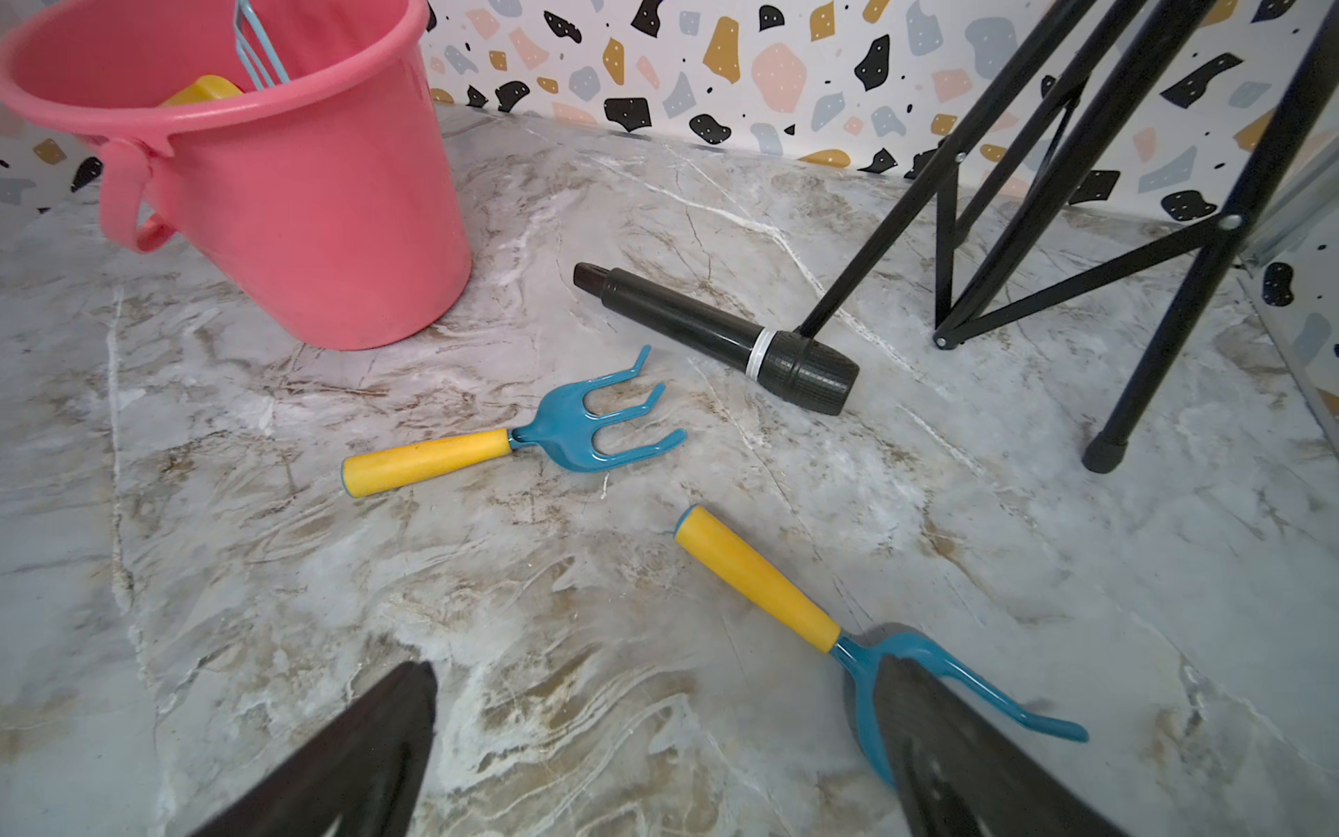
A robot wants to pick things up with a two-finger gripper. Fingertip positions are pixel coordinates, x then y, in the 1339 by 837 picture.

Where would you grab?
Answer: [[490, 425], [514, 472]]

